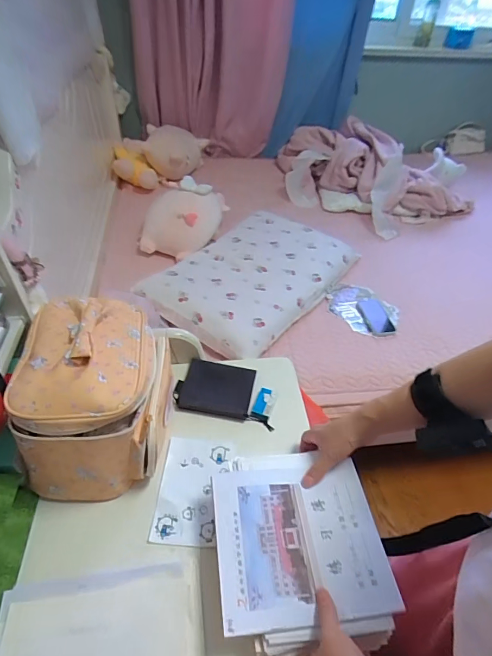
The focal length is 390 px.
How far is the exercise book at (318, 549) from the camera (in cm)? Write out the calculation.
Opposite edges: (219, 589), (399, 591)
True span ≈ 21.2 cm
Span in the image = sqrt((399 - 219)^2 + (591 - 589)^2) = 180 px
Depth = focal length * true span / span in the image = 390 * 21.2 / 180 = 45.9 cm
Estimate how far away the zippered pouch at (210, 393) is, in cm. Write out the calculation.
Opposite edges: (177, 383), (251, 397)
True span ≈ 13.1 cm
Span in the image = sqrt((251 - 177)^2 + (397 - 383)^2) = 75 px
Depth = focal length * true span / span in the image = 390 * 13.1 / 75 = 68.1 cm
